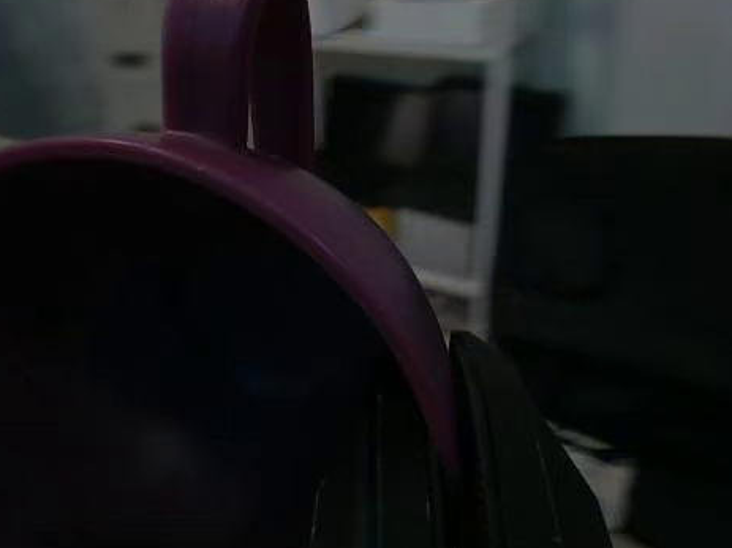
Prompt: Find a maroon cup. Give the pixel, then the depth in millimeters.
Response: (141, 406), 134 millimeters

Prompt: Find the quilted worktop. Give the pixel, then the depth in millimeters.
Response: This photo doesn't show any quilted worktop.

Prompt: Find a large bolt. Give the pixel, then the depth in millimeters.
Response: I can't spot any large bolt.

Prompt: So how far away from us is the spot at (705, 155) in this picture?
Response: Its depth is about 880 millimeters.

